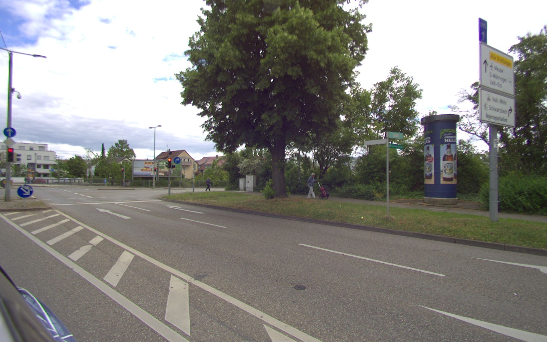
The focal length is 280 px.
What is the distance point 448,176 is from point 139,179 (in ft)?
147

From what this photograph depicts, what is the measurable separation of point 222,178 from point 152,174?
38.0 ft

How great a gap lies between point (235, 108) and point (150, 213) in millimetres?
6717

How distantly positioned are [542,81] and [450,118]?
343cm

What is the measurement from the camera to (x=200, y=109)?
16.0 meters

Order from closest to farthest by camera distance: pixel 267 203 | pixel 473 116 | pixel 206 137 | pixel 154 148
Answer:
pixel 267 203 < pixel 206 137 < pixel 473 116 < pixel 154 148

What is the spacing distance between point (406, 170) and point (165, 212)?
50.5 ft

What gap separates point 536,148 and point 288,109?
12.9 metres

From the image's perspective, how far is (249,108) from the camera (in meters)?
14.5

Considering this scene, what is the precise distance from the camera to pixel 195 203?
52.9ft

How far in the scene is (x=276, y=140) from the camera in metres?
15.4

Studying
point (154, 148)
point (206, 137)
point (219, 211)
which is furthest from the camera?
point (154, 148)

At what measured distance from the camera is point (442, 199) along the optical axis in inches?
523

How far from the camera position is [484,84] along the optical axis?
755 centimetres

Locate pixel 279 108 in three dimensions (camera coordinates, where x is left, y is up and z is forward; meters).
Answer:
(-0.48, 2.73, 12.93)

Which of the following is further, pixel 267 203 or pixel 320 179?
pixel 320 179

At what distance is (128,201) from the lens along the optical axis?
54.8 ft

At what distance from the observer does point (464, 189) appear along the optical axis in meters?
15.7

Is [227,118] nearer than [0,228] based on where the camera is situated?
No

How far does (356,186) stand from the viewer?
17.4m

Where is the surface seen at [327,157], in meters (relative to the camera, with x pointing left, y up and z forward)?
(-4.46, 0.93, 21.77)

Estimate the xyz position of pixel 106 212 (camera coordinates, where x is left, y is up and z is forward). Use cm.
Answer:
(619, -156, 1080)

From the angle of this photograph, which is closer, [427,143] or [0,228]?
[0,228]
